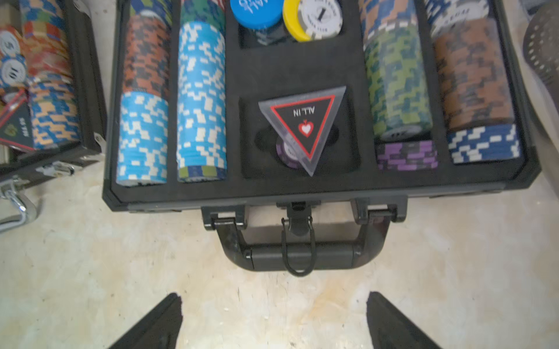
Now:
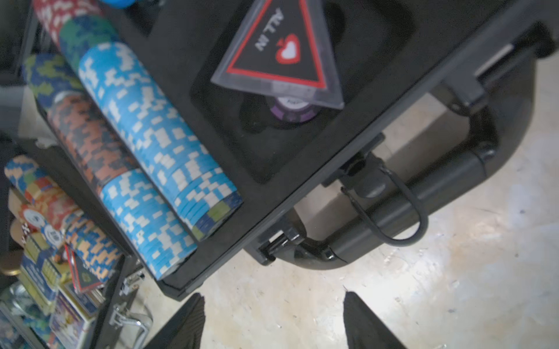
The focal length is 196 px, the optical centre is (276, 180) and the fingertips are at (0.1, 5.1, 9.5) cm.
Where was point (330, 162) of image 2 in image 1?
[288, 195]
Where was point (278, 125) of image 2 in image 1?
[274, 156]
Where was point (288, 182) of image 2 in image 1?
[259, 189]
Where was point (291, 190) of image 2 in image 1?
[257, 194]
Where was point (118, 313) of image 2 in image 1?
[12, 184]
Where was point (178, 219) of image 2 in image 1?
[170, 155]
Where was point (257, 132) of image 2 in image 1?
[260, 149]
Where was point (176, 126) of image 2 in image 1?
[219, 105]
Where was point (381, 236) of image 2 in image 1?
[286, 263]
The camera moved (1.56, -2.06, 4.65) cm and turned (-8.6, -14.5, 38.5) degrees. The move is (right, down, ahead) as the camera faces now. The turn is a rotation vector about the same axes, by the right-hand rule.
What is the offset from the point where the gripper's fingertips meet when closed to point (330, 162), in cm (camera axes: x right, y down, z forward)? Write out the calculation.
Same point in image 1: (288, 195)
Lens distortion: small, but non-square pixels can throw off triangulation
Estimated depth ≈ 8.9 cm
Right of the camera = (x − centre x) × depth / focal length = (330 − 276) × 8.9 / 196 = 2.5 cm
Down from the camera = (y − centre y) × depth / focal length = (162 − 180) × 8.9 / 196 = -0.8 cm
From the fingertips = (right, down, depth) − fingertips = (2.5, -0.8, 8.9) − (0.1, 5.1, 9.5) = (2.4, -5.9, -0.6) cm
Between the fingers? no
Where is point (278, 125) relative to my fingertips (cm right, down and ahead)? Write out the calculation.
Same point in image 1: (274, 156)
Lens distortion: small, but non-square pixels can throw off triangulation
Estimated depth ≈ 10.8 cm
Right of the camera ≈ 0.1 cm
Down from the camera ≈ -2.8 cm
From the fingertips = (right, down, depth) − fingertips = (0.1, -2.8, 10.8) − (0.1, 5.1, 9.5) = (0.0, -7.9, 1.3) cm
Between the fingers? no
